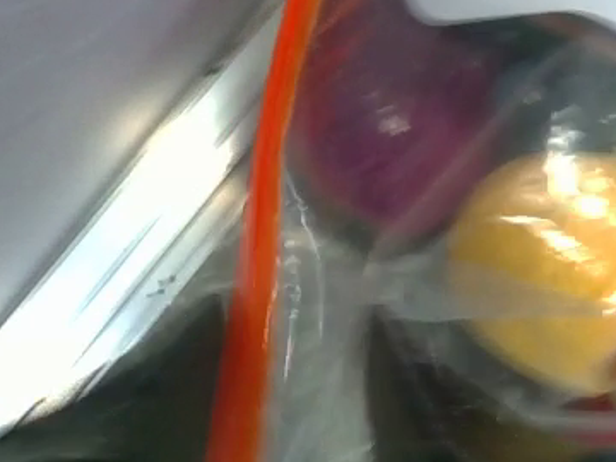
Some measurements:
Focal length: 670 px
Operator: Report the depth value at the point at (546,130). Report lengths in millimetres.
Robot: 159 millimeters
Operator: does the camera sit more than 500 millimeters from the point at (136,41)
Robot: no
Operator: What's the distance to the point at (358,161) from the camera position (millimetres)?
Robot: 182 millimeters
Operator: Is the point at (50,156) further back in the scene than the point at (444,173)?
Robot: yes
Operator: Can you tell how far the point at (149,457) is from the camera (millimetres)?
Robot: 88 millimeters
Operator: For this image, determine the depth of the point at (433,389). Report lengths in millimetres.
Robot: 96 millimeters
